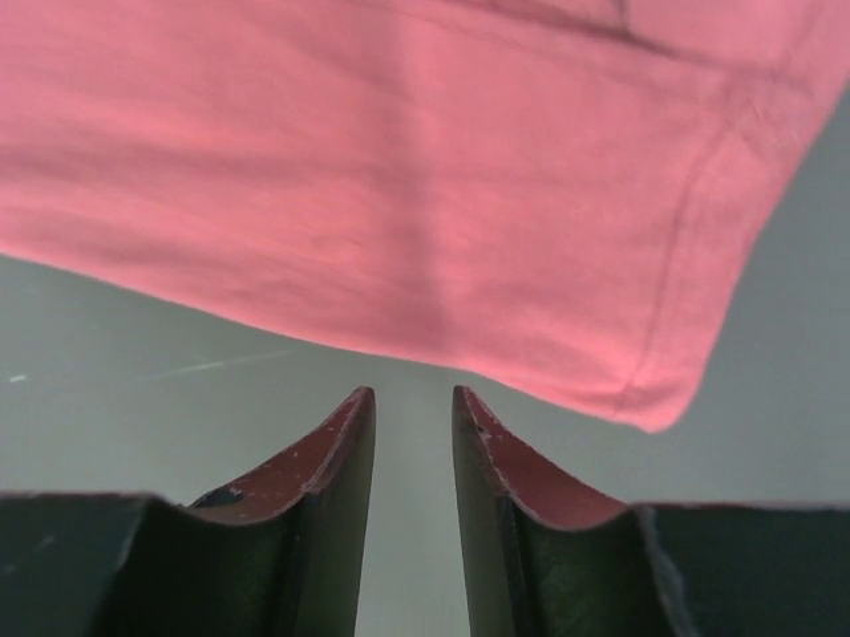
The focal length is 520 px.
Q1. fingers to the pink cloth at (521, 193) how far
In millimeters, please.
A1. 79

